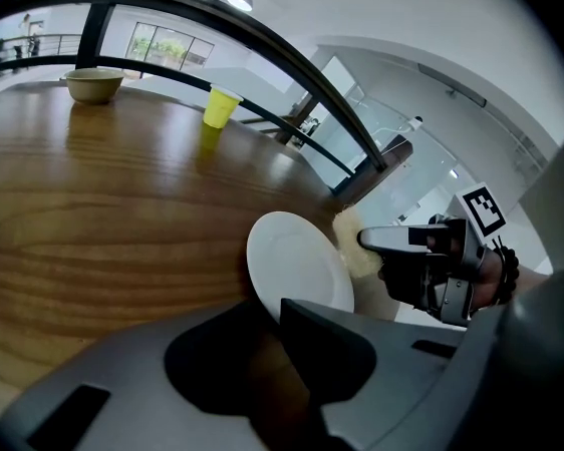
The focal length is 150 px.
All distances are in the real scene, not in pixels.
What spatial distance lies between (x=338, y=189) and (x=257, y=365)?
3.945ft

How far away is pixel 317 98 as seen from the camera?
505mm

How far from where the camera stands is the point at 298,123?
6.604 ft

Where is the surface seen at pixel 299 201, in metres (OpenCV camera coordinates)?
(0.033, -0.044, 0.281)

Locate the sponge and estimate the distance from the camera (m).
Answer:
[352,250], 0.184 m

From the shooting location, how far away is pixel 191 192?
138 mm

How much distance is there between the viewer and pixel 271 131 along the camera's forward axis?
204.5 centimetres

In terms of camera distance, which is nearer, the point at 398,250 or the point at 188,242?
the point at 188,242

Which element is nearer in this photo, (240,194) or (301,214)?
(240,194)

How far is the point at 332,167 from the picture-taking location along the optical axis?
347.0 centimetres

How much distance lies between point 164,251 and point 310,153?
4.313 meters

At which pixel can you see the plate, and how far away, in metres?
[300, 268], 0.158 metres

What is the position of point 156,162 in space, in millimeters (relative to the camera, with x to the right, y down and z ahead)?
(-137, -71, 129)

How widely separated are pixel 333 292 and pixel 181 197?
18.8 centimetres

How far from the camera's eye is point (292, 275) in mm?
149

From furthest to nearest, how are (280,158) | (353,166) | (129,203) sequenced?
(353,166), (280,158), (129,203)

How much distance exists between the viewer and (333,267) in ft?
0.629

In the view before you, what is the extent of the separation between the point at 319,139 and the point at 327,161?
33.07 inches

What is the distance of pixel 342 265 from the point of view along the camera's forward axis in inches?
7.64
